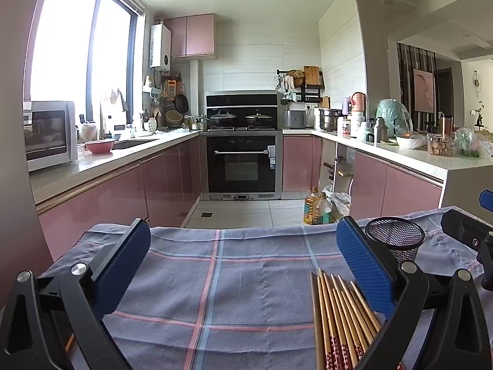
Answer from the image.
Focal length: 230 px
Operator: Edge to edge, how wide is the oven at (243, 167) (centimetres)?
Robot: Around 83.9 cm, I'd say.
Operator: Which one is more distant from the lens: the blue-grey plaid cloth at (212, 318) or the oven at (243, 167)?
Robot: The oven is deeper.
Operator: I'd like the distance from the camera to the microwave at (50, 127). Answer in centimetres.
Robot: The microwave at (50, 127) sits about 63.1 cm away.
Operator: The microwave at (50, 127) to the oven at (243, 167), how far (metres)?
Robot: About 2.084 m apart.
